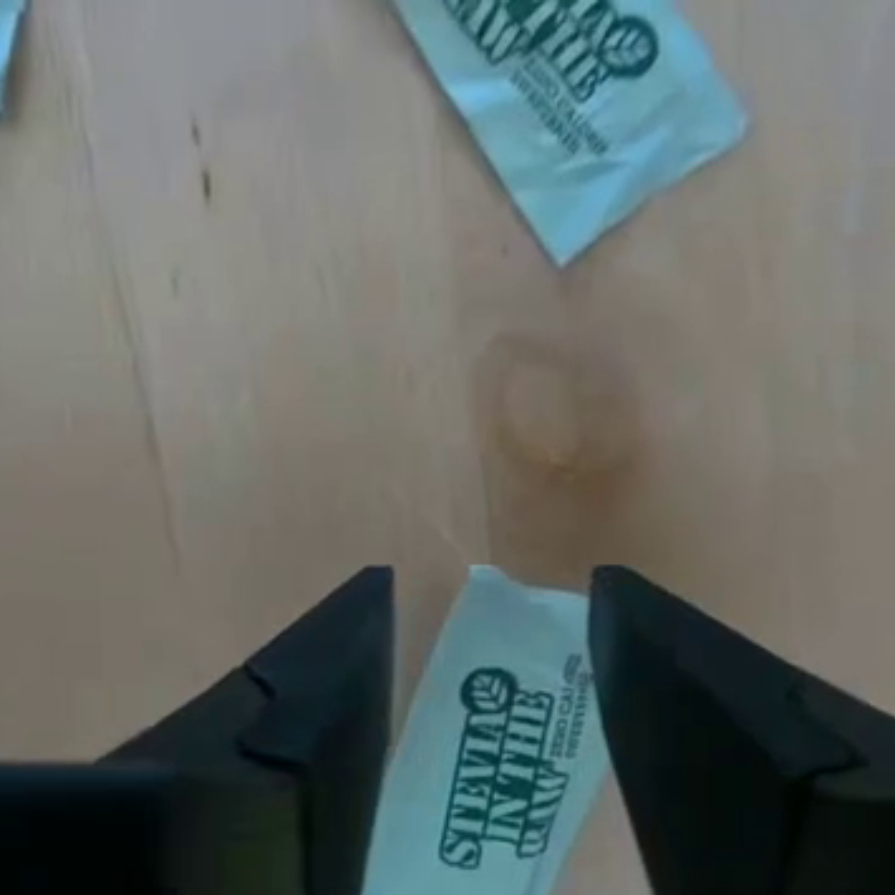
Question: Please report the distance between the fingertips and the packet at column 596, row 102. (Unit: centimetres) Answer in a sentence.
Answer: The distance from the fingertips to the packet at column 596, row 102 is 7 centimeters.

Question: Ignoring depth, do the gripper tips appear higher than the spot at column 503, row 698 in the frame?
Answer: Yes.

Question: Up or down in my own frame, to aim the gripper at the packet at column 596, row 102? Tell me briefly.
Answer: Go up.

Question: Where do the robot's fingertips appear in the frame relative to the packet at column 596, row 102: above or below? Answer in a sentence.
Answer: In the frame, the robot's fingertips are below the packet at column 596, row 102.

